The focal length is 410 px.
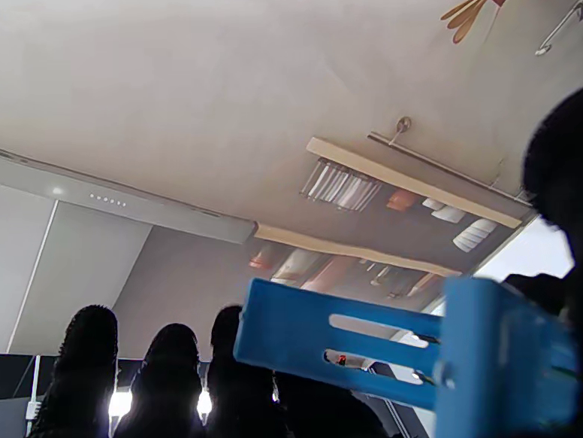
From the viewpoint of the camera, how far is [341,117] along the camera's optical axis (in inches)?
28.74

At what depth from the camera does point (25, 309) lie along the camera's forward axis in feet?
2.543

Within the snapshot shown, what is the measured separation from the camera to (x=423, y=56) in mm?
709

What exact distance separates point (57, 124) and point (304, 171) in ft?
1.403

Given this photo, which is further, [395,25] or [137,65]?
[395,25]

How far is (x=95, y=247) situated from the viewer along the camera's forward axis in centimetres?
73.8

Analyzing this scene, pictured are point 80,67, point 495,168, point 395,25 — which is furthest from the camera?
point 495,168

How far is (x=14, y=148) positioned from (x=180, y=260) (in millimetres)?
365

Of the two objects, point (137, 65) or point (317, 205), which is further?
point (317, 205)

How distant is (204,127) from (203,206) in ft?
0.525

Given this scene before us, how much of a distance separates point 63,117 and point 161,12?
211mm

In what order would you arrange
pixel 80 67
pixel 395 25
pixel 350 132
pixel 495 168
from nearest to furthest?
pixel 80 67
pixel 395 25
pixel 350 132
pixel 495 168

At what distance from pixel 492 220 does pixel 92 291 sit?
3.153 feet

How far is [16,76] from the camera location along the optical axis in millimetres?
518

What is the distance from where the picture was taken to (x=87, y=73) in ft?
1.796

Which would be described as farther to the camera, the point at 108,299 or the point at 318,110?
the point at 108,299

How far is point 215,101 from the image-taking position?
2.085 feet

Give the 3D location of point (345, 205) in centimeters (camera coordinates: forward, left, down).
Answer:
(87.7, -10.9, -2.9)

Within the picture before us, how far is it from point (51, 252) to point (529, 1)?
0.934m

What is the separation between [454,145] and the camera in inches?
33.99

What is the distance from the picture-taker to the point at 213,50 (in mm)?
585

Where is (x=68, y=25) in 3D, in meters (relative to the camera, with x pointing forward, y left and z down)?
(0.504, 0.293, -0.255)

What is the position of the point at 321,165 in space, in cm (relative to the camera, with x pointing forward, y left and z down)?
(78.7, -5.5, -10.1)
